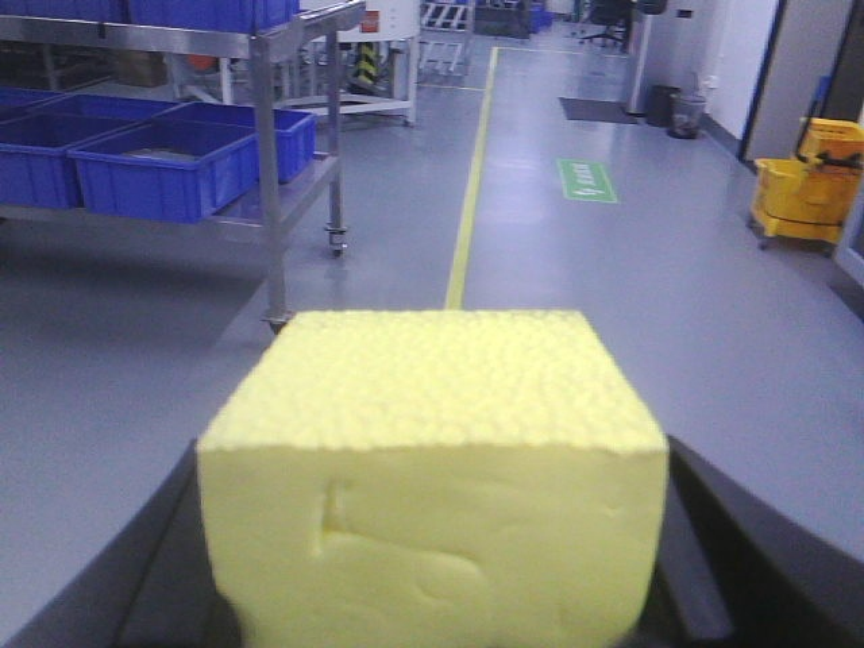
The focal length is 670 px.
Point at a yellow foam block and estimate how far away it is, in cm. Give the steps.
Pixel: (432, 473)
Opposite edges: (199, 479), (667, 479)
Size in pixels = 667 - 199 = 468 px
Actual size ~ 5.4 cm
Distance = focal length * actual size / size in pixels = 670 * 5.4 / 468 = 7.7 cm
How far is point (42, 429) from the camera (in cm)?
162.1
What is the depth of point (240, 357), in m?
1.931
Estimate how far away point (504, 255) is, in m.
2.638
